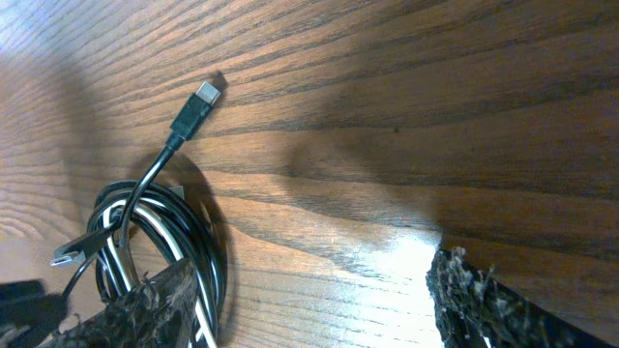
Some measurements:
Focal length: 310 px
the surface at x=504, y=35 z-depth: 7.8 cm
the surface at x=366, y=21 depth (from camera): 9.7 cm
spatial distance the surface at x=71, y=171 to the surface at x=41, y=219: 10.6 cm
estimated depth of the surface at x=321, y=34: 10.6 cm
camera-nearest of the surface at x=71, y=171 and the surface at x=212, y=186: the surface at x=212, y=186
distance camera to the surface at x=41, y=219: 30.2 cm
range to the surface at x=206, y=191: 15.3 cm
